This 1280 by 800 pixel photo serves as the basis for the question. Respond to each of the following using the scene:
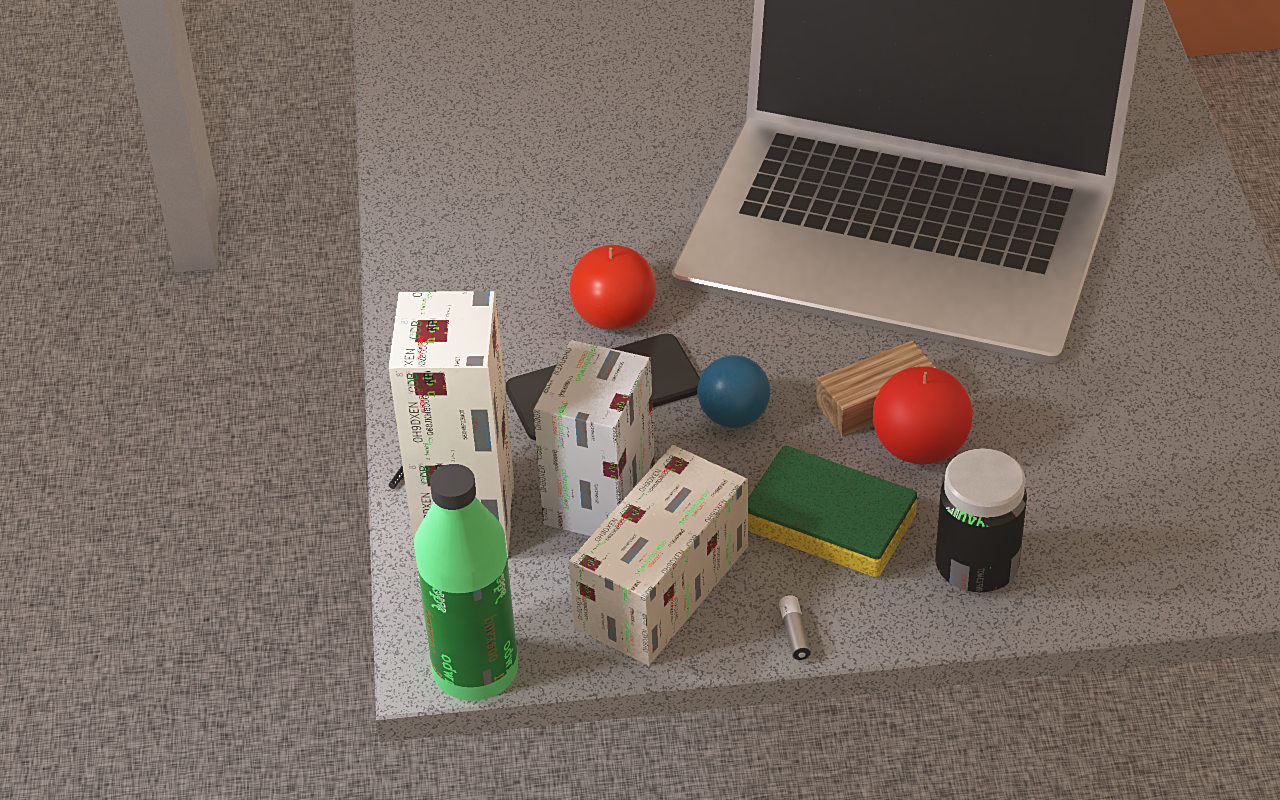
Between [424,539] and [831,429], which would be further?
[831,429]

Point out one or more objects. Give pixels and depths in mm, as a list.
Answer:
- bottle (465, 589): 1713 mm
- laptop (923, 165): 2177 mm

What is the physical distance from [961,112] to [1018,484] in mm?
477

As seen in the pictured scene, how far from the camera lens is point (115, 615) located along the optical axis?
117.05 inches

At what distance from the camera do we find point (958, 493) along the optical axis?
70.57 inches

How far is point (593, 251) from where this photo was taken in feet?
6.699

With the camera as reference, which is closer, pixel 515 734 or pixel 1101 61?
pixel 1101 61

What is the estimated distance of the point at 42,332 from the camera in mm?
3320

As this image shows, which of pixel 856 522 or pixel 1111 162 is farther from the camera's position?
pixel 1111 162

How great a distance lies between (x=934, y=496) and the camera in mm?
1923

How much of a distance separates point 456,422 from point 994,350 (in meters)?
0.481

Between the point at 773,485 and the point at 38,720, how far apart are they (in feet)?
4.196

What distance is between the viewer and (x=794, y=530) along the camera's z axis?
1877 mm

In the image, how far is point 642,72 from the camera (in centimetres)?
230.2

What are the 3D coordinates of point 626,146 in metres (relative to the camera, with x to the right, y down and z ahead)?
(-0.012, -0.223, 2.228)

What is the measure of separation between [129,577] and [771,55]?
120.7 centimetres

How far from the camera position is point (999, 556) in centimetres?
182.2

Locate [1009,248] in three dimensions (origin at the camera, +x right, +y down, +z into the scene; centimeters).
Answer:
(30.7, -12.6, 209.9)
